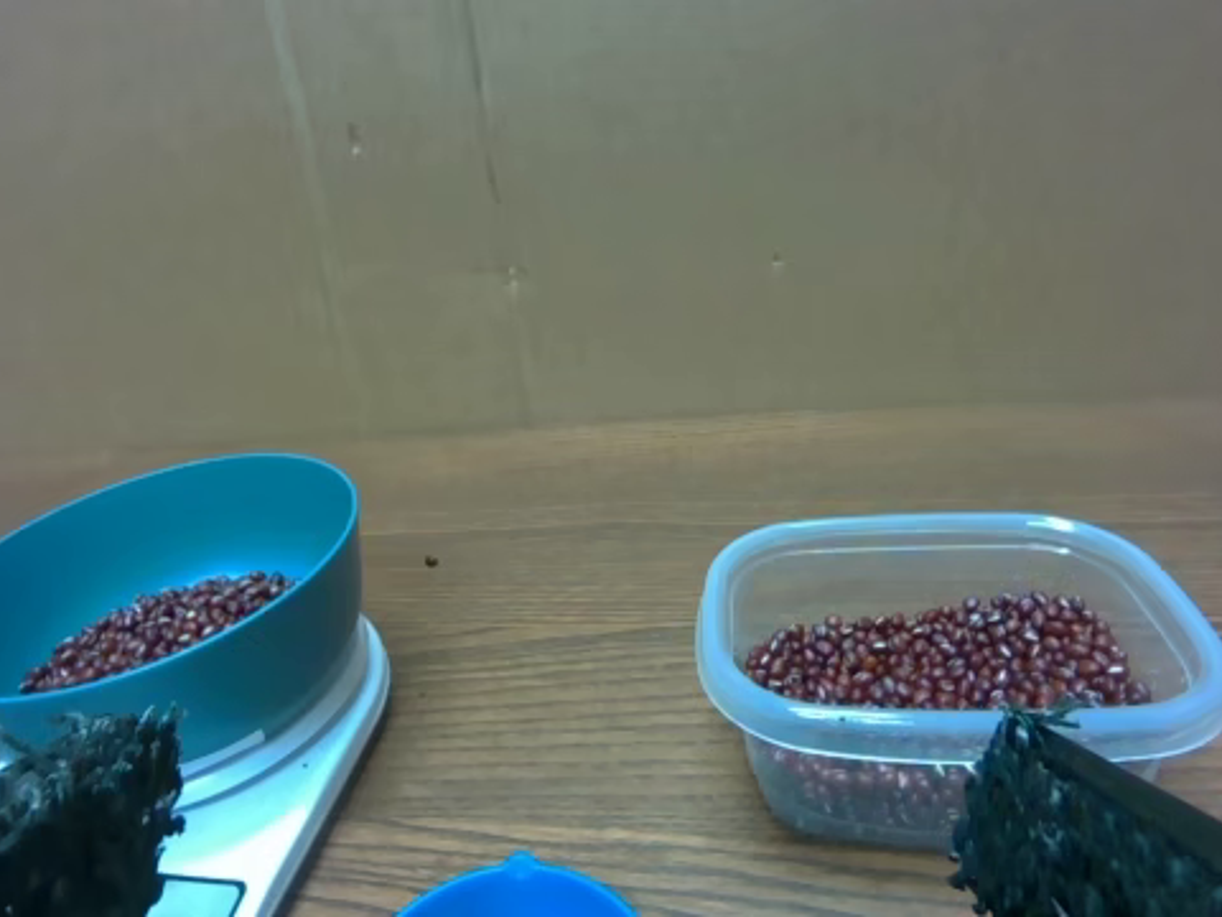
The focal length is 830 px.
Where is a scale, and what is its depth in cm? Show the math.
Pixel: (266, 788)
Edges: (225, 748), (333, 810)
Size in the image = √((333 − 225)² + (810 − 748)²) = 125 px
Physical size ≈ 4.7 cm
Depth = focal length × physical size ÷ size in the image = 830 × 4.7 ÷ 125 = 31.2 cm
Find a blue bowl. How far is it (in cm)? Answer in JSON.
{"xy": [238, 513], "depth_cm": 40.2}
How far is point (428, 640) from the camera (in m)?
0.420
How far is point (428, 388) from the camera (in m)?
0.658
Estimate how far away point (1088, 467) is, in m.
0.491
